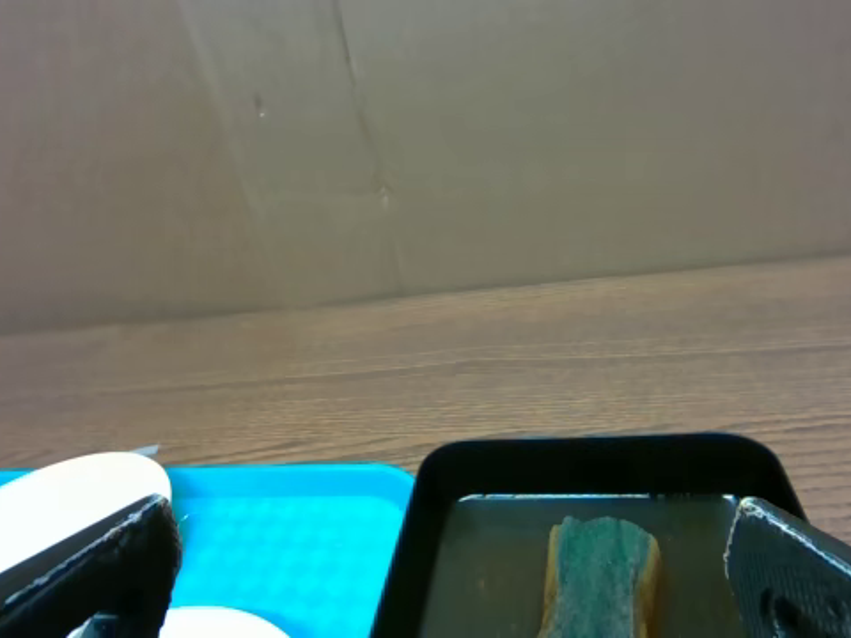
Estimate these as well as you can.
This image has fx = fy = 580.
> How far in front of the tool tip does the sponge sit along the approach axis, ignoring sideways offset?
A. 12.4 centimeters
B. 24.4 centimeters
A
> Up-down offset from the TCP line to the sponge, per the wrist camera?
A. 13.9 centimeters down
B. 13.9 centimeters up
A
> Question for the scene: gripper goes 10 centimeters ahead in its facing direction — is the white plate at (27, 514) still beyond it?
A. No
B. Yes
B
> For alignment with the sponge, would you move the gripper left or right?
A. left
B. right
B
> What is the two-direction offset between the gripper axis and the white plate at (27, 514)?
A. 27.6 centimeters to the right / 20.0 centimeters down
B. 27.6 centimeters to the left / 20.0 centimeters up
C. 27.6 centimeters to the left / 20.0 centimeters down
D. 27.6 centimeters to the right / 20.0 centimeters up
C
